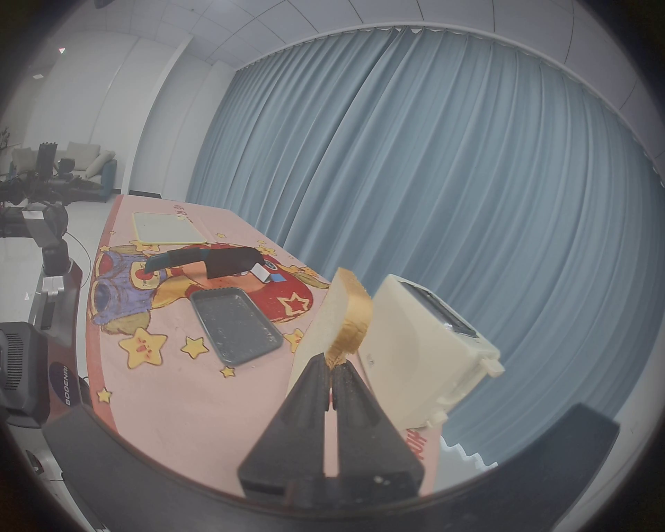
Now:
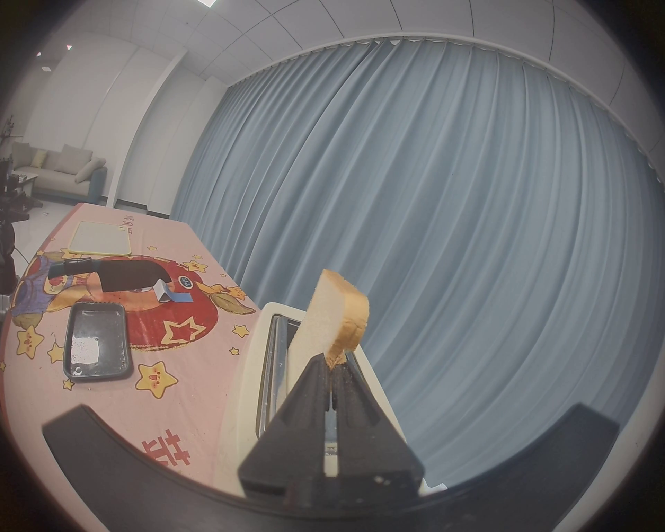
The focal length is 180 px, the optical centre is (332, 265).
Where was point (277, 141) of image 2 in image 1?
[304, 128]
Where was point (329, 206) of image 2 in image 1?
[364, 193]
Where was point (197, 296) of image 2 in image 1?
[286, 275]
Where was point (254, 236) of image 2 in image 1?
[287, 220]
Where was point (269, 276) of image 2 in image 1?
[306, 257]
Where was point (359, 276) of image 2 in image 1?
[392, 256]
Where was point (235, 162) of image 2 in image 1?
[257, 148]
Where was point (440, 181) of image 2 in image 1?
[464, 175]
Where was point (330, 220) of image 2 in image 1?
[366, 206]
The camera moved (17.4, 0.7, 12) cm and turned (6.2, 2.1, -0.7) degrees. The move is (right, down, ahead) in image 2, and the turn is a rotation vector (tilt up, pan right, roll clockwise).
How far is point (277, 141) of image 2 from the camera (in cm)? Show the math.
In image 1: (304, 128)
Lens distortion: too large to triangulate
Depth ~ 122.4 cm
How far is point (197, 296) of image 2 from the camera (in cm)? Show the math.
In image 1: (286, 275)
Lens distortion: too large to triangulate
Depth ~ 36.5 cm
